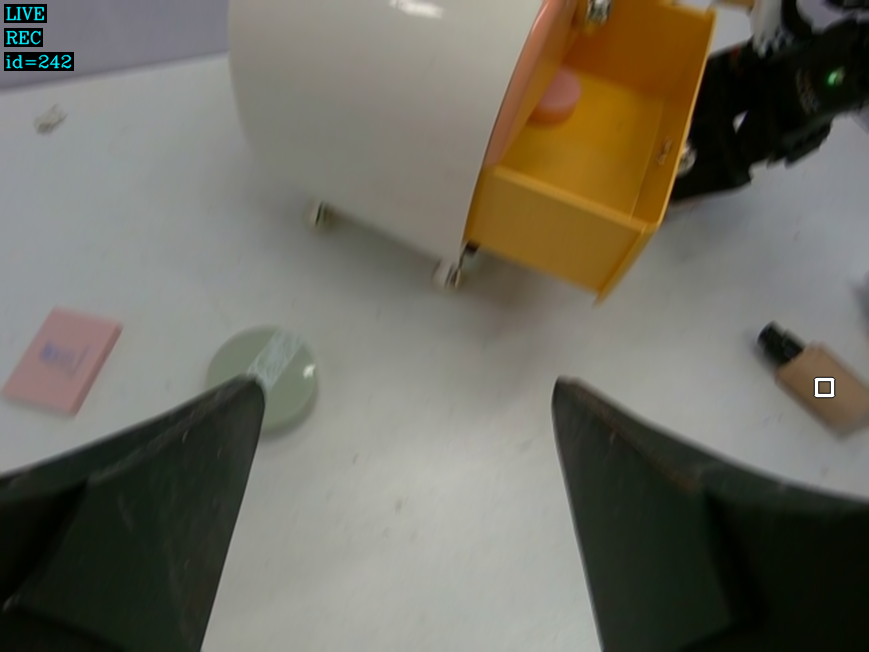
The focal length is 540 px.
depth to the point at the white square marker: 41.1 centimetres
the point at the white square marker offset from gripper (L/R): 31.7 centimetres to the right
